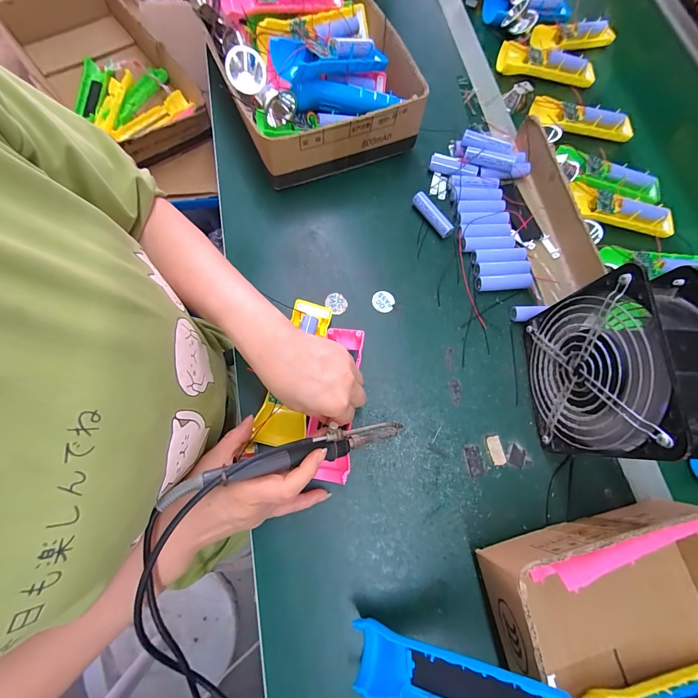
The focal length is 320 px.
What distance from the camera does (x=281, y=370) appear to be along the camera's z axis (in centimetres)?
24.9

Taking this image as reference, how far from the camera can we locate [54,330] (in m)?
0.156

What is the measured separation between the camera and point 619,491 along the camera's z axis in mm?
342

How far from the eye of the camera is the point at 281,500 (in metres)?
0.237

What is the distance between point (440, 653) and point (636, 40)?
1171 mm

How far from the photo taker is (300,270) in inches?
15.23

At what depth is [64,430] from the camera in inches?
6.36

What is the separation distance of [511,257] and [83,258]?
1.372 feet

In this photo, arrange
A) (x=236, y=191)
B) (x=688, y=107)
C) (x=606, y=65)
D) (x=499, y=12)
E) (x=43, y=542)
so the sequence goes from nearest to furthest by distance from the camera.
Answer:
(x=43, y=542) < (x=236, y=191) < (x=499, y=12) < (x=688, y=107) < (x=606, y=65)

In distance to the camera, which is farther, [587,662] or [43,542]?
[587,662]

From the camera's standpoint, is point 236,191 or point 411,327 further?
point 236,191

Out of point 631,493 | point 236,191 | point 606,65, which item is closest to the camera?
point 631,493

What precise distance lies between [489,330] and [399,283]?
120 millimetres

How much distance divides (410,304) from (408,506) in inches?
8.73

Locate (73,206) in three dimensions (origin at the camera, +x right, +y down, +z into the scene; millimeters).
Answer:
(-155, -80, 180)

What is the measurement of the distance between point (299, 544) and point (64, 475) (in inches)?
8.45

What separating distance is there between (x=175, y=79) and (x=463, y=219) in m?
0.702

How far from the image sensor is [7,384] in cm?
14.3

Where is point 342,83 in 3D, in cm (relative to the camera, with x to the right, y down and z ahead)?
(-0.8, -32.2, 38.8)

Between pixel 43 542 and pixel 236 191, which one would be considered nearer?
pixel 43 542

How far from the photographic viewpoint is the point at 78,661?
0.231m

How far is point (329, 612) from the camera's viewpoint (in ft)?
0.977

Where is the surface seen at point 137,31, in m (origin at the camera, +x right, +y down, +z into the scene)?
(-0.438, -0.658, 0.663)
